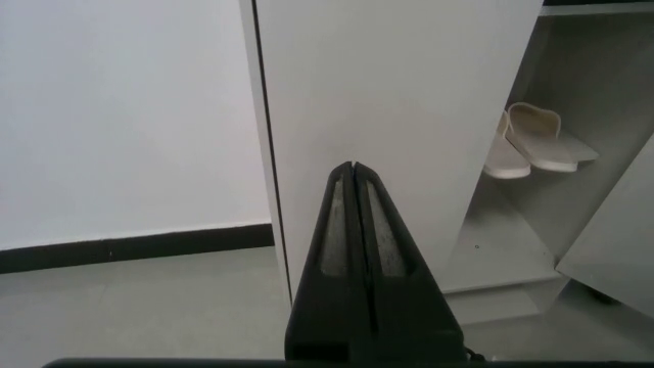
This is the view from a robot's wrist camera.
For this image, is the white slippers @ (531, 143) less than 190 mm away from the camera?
No.

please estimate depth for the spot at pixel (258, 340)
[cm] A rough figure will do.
57

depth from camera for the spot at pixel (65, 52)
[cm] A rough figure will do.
44

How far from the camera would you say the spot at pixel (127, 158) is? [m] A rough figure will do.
0.55

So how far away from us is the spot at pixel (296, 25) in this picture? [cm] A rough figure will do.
22

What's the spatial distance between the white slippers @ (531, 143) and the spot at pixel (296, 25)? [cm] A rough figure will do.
37

